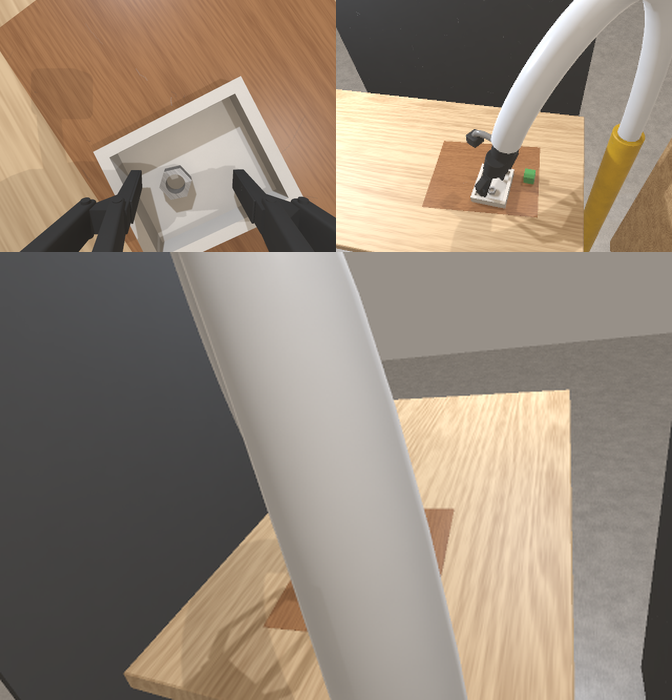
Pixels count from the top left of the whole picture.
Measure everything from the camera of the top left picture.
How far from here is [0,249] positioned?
0.171m

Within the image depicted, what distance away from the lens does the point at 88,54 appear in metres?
0.163

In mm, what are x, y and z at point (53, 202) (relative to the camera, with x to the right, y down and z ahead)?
(-86, 58, 168)

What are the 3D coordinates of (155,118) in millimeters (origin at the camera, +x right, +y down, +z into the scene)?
(-9, -5, 161)

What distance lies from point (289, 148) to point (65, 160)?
6.38 inches

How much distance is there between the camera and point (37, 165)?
168 mm

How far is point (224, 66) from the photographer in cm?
15.7

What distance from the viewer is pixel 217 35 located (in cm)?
15.7

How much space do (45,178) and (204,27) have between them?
6.32 inches

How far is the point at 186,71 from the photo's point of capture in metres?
0.158

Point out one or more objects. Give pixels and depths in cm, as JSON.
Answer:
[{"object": "nut", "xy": [173, 191], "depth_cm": 15.1}, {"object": "tray", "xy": [207, 165], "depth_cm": 15.6}]

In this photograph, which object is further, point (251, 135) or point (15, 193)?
point (15, 193)

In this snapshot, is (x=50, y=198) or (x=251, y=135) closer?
(x=251, y=135)

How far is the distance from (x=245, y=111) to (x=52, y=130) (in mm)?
137

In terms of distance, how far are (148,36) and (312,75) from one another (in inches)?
4.61

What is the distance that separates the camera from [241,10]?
0.155m

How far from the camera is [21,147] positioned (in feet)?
0.553
